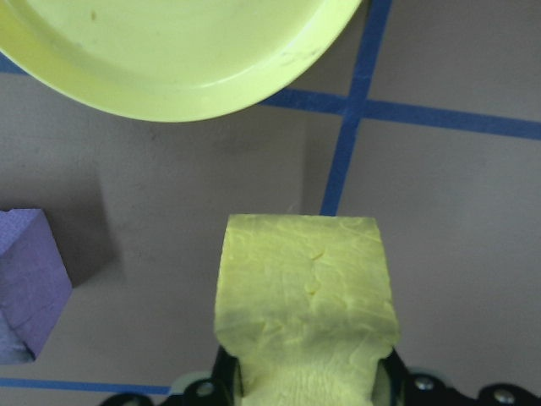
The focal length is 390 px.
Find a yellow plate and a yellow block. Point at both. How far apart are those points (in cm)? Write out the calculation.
Yellow plate: at (169, 51), depth: about 18.3 cm
Yellow block: at (305, 297), depth: about 12.7 cm
Gap across the image: about 11.8 cm
Depth gap = 18.3 - 12.7 = 5.6 cm
Distance = sqrt(gap across the image^2 + depth gap^2) = sqrt(11.8^2 + 5.6^2) = 13.1 cm
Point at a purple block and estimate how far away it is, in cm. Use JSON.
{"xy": [26, 288], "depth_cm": 20.5}
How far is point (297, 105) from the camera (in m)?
0.202
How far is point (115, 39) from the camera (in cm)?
17.9
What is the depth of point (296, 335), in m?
0.122
